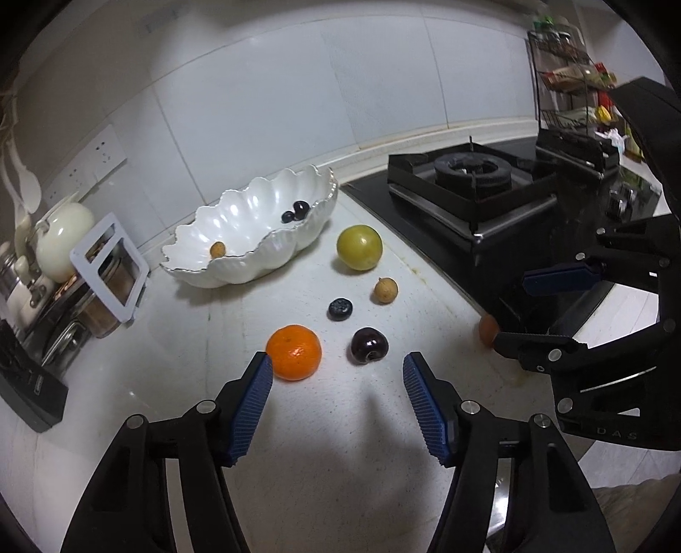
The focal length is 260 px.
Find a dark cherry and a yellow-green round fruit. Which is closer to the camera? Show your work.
Dark cherry: pixel (370, 344), depth: about 18.9 cm
Yellow-green round fruit: pixel (358, 246), depth: about 25.4 cm
Comparison: 18.9 < 25.4
Closer: dark cherry
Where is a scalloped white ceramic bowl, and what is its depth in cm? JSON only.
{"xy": [244, 219], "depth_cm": 44.5}
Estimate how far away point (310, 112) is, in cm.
42.3
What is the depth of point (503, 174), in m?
0.28
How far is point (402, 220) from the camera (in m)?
0.33
